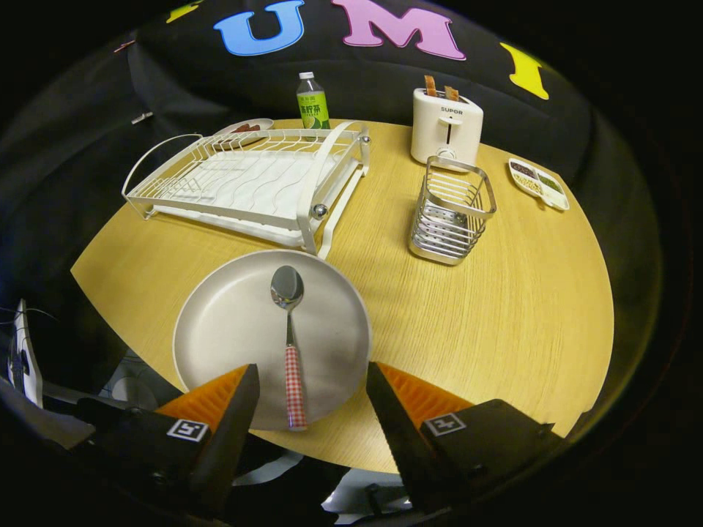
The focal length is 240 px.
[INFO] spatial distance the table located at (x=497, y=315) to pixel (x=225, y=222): 14 inches
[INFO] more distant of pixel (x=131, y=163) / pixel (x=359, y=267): pixel (x=131, y=163)
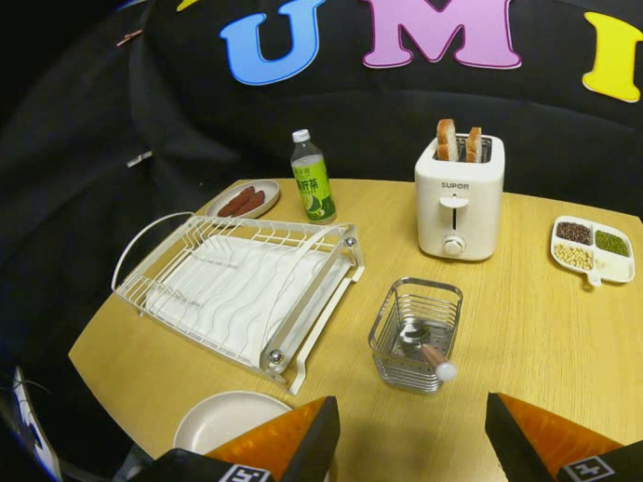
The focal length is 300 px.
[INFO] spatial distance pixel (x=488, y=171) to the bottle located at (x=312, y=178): 12 inches
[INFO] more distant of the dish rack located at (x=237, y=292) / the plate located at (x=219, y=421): the dish rack
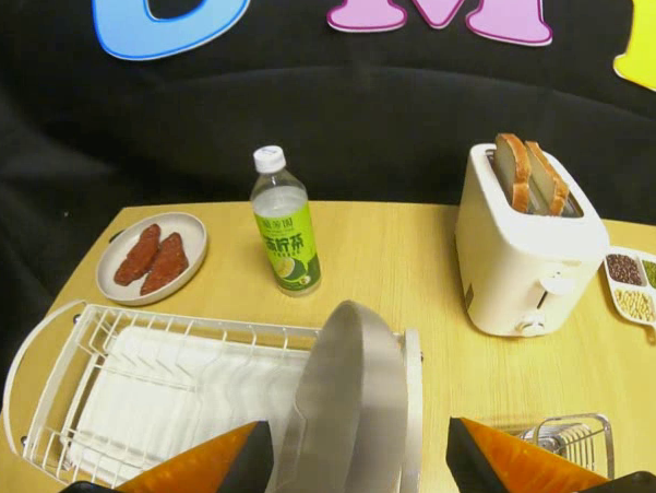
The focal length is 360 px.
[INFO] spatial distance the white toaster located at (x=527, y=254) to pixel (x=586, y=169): 18 inches
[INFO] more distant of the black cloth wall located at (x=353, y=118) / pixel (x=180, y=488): the black cloth wall located at (x=353, y=118)
